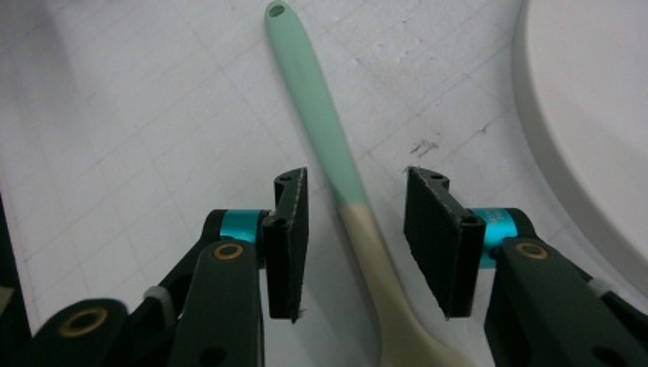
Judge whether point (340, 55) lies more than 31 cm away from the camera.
no
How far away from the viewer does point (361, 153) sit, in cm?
12 cm
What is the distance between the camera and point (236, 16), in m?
0.16 m
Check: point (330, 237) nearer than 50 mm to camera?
no
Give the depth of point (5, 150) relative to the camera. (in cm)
17 cm
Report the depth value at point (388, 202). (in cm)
11 cm
